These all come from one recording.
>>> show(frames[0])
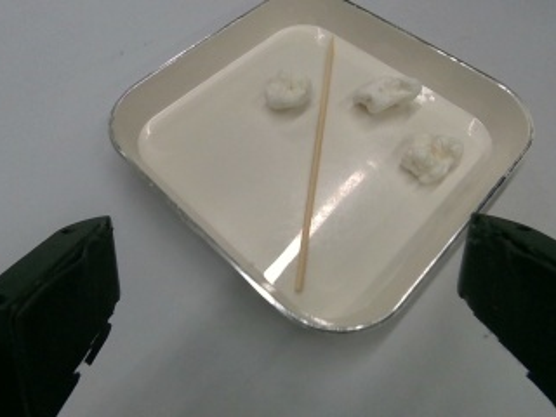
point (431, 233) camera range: 16.1 cm
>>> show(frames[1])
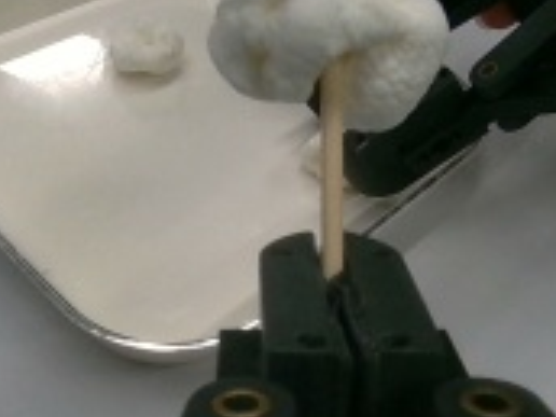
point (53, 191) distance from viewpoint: 19.0 cm
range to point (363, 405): 7.7 cm
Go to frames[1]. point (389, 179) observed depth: 19.4 cm
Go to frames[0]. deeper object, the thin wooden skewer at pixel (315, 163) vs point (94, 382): the thin wooden skewer at pixel (315, 163)
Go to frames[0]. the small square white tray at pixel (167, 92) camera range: 18.5 cm
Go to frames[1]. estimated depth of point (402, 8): 10.7 cm
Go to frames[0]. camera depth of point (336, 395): 13.2 cm
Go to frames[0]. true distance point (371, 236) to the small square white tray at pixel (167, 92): 12.0 cm
